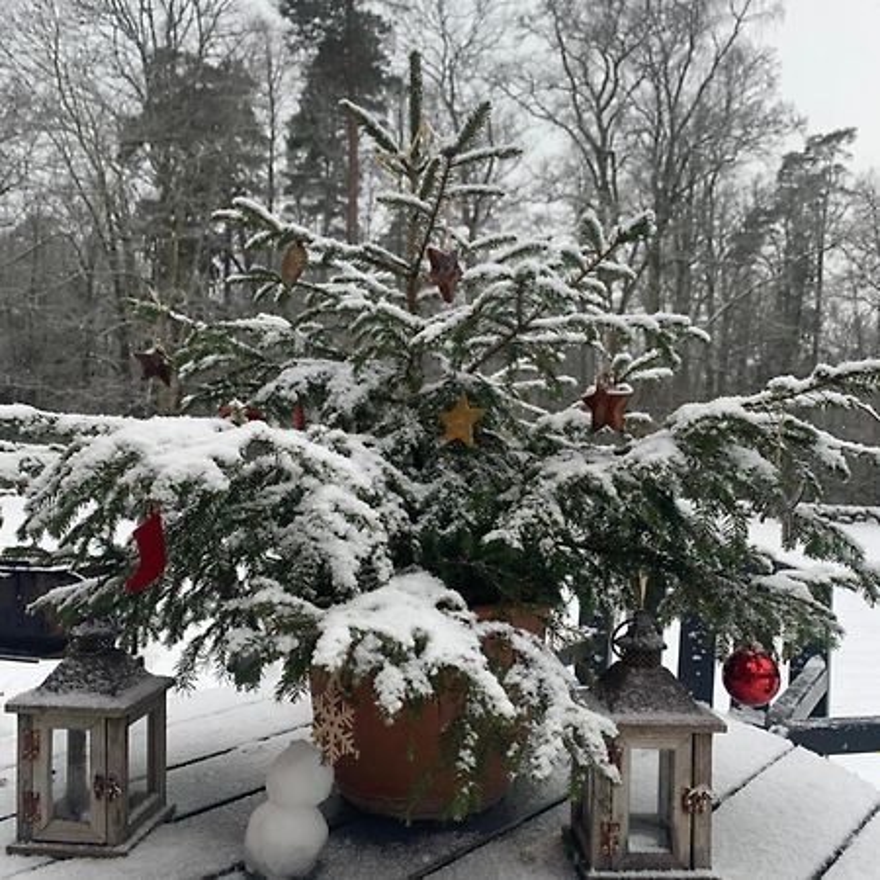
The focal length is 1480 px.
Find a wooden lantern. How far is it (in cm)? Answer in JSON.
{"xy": [90, 751], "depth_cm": 159.0}
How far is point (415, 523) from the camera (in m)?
1.690
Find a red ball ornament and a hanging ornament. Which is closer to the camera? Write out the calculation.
Red ball ornament: at (751, 677), depth ≈ 181.5 cm
Hanging ornament: at (333, 724), depth ≈ 152.4 cm
Depths: 152.4 < 181.5
Closer to the camera: hanging ornament
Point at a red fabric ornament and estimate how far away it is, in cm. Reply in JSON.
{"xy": [147, 554], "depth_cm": 146.8}
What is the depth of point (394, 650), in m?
1.363
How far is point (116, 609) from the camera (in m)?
1.707
